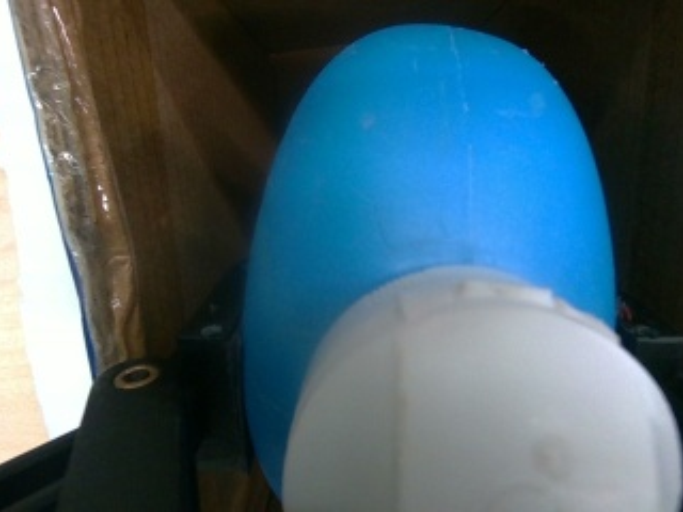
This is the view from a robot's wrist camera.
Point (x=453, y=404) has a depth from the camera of 56 mm.
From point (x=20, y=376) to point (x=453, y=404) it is 292 mm.
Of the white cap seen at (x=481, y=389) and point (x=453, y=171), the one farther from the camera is point (x=453, y=171).
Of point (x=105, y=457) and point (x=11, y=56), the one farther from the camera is point (x=11, y=56).
